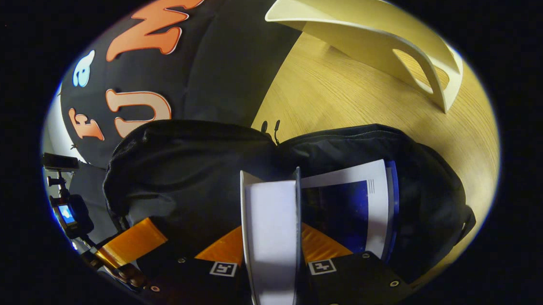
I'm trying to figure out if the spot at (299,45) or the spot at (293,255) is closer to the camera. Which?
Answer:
spot at (293,255)
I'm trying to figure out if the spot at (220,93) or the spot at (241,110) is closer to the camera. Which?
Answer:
spot at (220,93)
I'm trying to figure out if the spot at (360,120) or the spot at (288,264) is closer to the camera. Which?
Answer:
spot at (288,264)
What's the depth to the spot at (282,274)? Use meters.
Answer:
0.073
